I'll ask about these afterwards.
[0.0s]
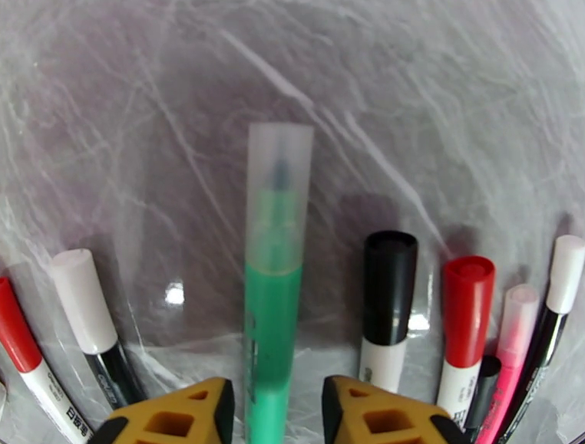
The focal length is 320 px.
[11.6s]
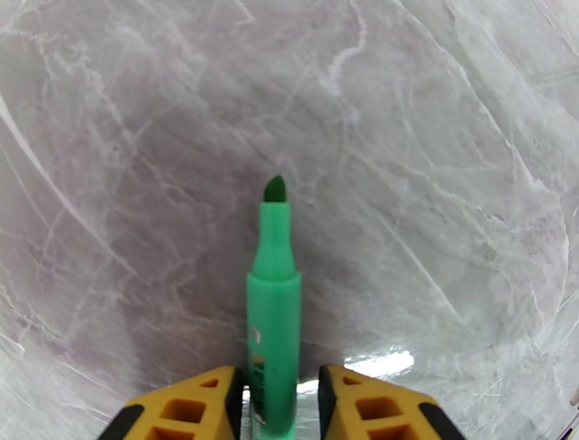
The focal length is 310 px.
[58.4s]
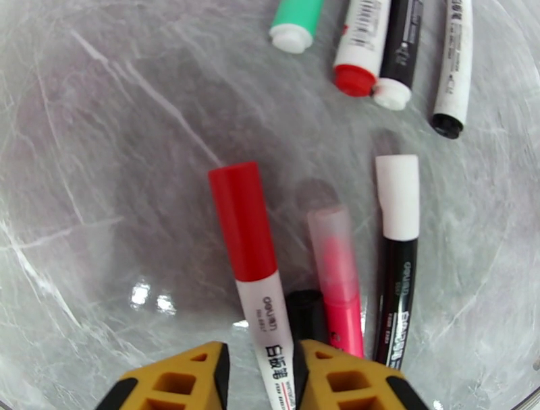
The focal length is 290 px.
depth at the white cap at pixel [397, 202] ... 95 mm
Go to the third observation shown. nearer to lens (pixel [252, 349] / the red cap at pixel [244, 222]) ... the red cap at pixel [244, 222]
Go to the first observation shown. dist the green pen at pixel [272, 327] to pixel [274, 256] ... 20 mm
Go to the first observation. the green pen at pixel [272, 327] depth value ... 82 mm
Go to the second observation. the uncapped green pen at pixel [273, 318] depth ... 77 mm
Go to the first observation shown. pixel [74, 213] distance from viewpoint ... 83 mm
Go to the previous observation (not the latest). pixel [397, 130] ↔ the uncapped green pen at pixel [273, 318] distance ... 69 mm
